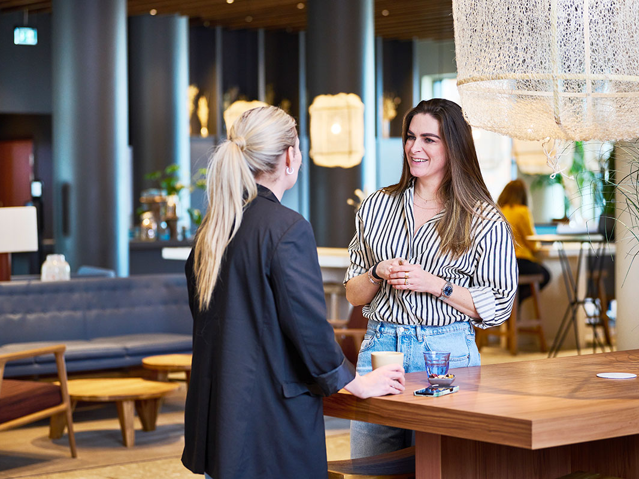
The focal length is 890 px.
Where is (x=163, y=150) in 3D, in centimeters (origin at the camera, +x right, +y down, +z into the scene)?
(-247, -141, 1406)

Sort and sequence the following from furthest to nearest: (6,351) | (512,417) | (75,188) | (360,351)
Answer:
(75,188) > (6,351) > (360,351) > (512,417)

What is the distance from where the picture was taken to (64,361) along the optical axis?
5.34 metres

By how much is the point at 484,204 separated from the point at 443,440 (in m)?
0.72

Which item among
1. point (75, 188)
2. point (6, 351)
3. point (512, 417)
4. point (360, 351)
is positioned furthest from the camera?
point (75, 188)

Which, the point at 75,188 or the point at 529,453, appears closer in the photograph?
the point at 529,453

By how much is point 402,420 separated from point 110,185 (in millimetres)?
8721

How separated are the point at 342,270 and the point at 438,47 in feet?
33.6

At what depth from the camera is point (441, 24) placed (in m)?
15.3

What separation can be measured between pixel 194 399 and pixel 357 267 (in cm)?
87

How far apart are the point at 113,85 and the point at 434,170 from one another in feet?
27.5

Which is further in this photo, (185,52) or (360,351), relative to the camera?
(185,52)

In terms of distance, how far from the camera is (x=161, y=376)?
5999mm

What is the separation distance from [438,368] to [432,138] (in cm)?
72

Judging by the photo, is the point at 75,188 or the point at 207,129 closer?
the point at 75,188

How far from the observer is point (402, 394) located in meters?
2.28

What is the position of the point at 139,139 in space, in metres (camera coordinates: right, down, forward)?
(-2.85, -1.59, 14.06)

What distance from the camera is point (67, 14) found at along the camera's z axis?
10241 mm

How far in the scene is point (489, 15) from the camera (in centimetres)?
217

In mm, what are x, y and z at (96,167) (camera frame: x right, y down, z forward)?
(-2593, -833, 10311)

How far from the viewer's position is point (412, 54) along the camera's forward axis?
17.0 m

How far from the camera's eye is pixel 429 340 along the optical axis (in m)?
2.59

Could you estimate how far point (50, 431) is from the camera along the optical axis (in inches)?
220
